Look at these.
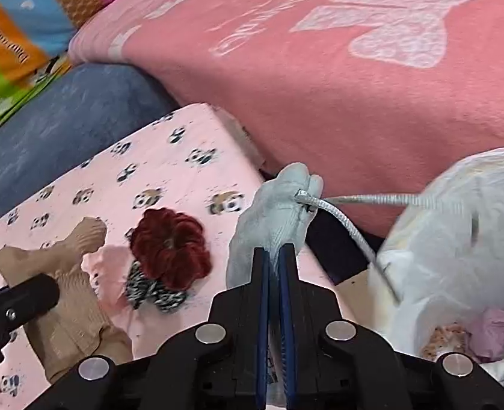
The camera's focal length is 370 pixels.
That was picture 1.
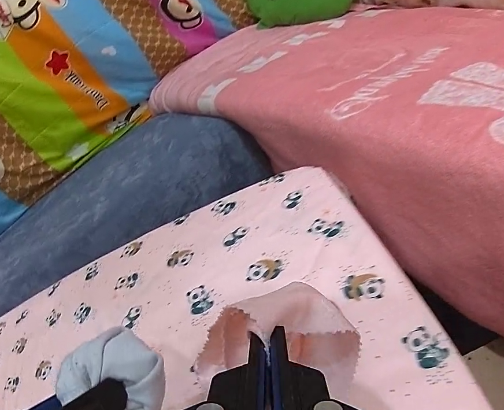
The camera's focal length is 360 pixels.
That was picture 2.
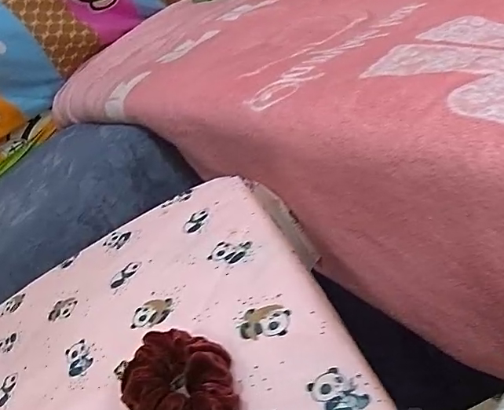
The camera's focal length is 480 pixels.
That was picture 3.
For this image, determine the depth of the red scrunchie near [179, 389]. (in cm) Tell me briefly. The red scrunchie near [179, 389] sits about 25 cm away.
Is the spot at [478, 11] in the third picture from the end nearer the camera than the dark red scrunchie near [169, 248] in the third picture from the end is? No.
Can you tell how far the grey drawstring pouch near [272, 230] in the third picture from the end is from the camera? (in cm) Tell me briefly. About 13 cm from the camera.
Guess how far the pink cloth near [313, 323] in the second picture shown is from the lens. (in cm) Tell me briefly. Approximately 13 cm.
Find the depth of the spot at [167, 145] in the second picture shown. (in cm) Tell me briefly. Around 74 cm.
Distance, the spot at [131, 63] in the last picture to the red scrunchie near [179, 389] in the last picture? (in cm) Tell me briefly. roughly 76 cm
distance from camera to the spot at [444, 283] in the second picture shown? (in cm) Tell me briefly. Its depth is about 40 cm.
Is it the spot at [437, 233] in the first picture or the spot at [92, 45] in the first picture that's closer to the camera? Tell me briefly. The spot at [437, 233] in the first picture is closer to the camera.
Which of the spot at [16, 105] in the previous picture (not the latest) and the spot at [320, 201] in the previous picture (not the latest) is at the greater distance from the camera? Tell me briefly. The spot at [16, 105] in the previous picture (not the latest), by depth.
